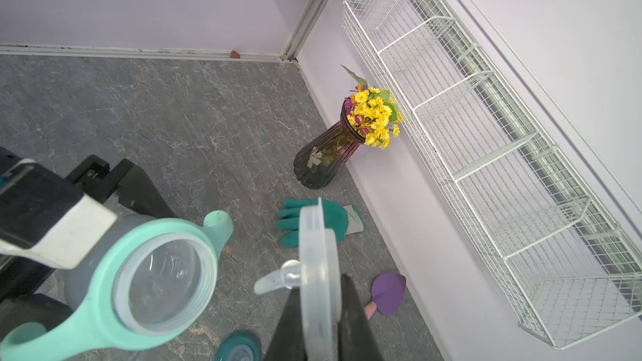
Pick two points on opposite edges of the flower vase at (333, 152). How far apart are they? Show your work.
True size ≈ 7.9 cm
Edge pixels: (317, 137), (345, 163)
Size in pixels = √((345 − 317)² + (163 − 137)²) = 38 px
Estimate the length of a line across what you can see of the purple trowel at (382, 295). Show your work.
True size ≈ 7.5 cm
Edge pixels: (371, 292), (401, 302)
Size in pixels = √((401 − 371)² + (302 − 292)²) = 32 px
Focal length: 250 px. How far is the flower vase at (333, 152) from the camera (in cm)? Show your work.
Depth = focal length × true size ÷ size in pixels = 250 × 7.9 ÷ 38 = 52.0 cm
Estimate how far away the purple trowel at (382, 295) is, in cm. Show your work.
Depth = focal length × true size ÷ size in pixels = 250 × 7.5 ÷ 32 = 58.6 cm
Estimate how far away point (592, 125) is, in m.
0.36
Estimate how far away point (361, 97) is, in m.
0.44
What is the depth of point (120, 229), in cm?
15.3
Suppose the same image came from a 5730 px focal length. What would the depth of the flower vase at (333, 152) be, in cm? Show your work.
Depth = focal length × true size ÷ size in pixels = 5730 × 7.9 ÷ 38 = 1191.2 cm
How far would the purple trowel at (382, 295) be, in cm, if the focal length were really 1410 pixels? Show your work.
Depth = focal length × true size ÷ size in pixels = 1410 × 7.5 ÷ 32 = 330.5 cm
